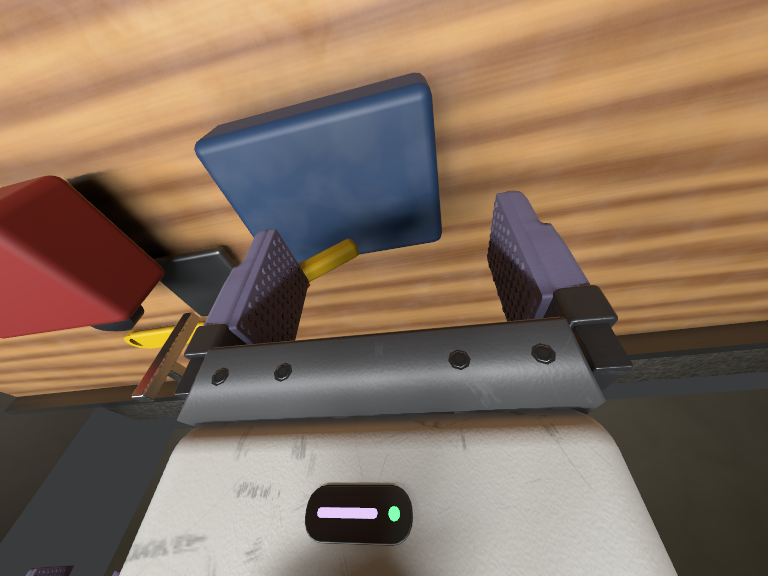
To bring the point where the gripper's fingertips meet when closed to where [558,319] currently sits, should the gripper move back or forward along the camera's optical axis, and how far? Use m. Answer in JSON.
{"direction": "back", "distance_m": 0.067}

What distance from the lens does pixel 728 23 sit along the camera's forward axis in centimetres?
20.3

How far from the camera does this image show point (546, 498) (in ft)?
0.144

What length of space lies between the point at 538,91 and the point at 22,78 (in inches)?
17.26

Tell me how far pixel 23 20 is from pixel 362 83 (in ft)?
0.836

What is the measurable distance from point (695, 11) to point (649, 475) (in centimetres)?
378.7

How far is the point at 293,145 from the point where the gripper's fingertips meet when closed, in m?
0.126

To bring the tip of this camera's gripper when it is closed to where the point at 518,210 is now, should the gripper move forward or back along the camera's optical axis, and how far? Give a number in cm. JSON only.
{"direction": "back", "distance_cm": 3.2}

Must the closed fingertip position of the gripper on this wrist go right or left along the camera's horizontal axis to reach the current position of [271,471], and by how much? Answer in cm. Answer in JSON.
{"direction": "left", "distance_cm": 2.4}

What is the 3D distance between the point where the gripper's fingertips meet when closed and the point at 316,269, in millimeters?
73

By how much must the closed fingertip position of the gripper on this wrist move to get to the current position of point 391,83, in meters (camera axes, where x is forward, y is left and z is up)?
(0.060, -0.004, 0.122)

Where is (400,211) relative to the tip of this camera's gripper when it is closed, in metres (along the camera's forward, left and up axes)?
(0.106, -0.013, 0.046)

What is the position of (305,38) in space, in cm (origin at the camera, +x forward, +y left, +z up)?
(21.0, 6.1, 19.3)

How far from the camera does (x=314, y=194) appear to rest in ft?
0.737

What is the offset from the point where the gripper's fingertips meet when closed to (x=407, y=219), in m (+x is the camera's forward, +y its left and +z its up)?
(0.112, -0.019, 0.040)

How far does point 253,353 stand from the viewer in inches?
2.89

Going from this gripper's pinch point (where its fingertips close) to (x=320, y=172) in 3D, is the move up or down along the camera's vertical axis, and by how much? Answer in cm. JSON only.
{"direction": "up", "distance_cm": 6.9}

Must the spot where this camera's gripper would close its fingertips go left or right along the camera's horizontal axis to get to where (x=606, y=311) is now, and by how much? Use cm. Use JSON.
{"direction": "right", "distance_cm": 5.4}

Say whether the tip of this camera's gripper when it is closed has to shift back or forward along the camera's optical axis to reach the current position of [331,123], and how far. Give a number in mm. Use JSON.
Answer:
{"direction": "forward", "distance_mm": 57}

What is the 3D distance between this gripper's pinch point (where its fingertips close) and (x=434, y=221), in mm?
128
